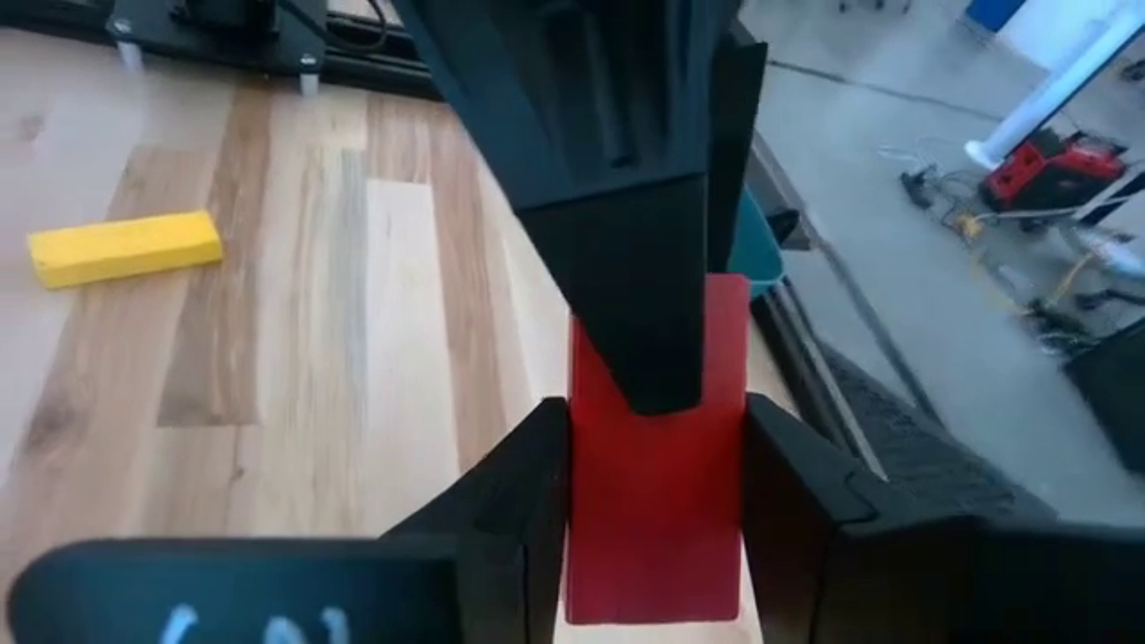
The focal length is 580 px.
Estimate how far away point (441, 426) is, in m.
0.298
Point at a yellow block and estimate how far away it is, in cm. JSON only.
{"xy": [117, 249], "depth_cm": 28.3}
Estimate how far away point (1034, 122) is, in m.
3.148
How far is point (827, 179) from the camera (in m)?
2.657
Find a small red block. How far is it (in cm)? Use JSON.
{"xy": [653, 512], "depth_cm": 9.7}
